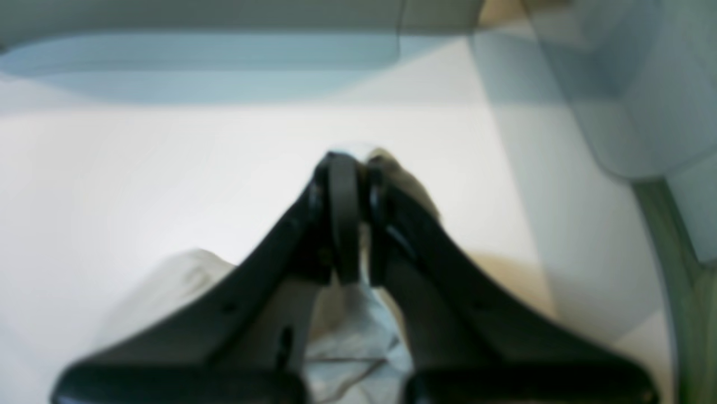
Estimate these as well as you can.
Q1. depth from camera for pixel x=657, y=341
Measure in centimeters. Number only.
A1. 28.4

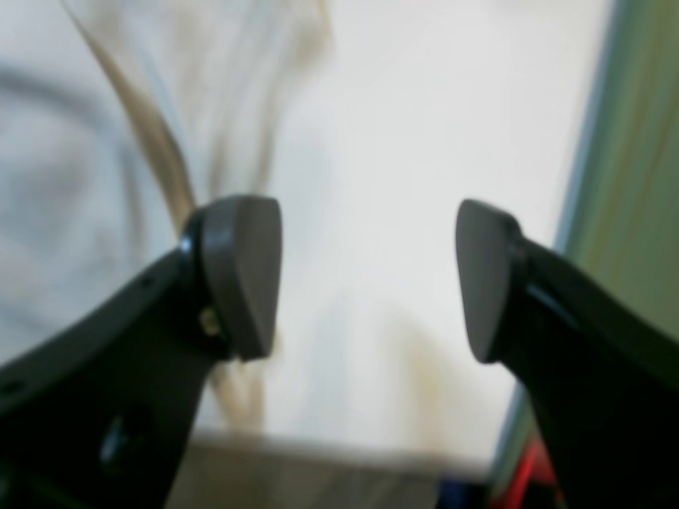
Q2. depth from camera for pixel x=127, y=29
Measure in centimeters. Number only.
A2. 17.7

